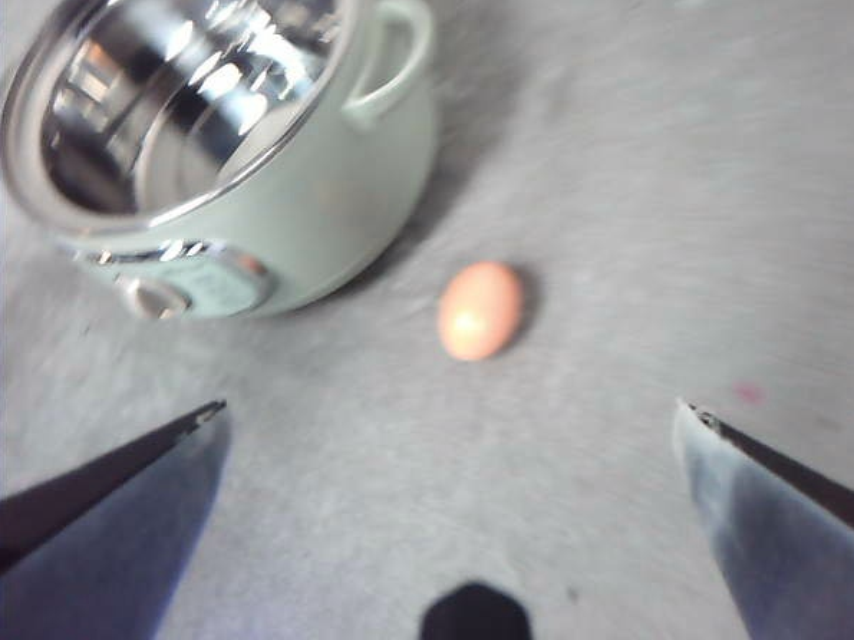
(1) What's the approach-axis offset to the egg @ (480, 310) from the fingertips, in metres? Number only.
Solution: 0.21
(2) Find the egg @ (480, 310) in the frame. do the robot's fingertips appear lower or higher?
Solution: lower
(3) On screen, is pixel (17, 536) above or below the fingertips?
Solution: below
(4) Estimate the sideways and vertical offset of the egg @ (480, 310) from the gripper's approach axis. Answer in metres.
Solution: 0.01 to the right; 0.06 down
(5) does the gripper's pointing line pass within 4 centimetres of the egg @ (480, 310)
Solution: no
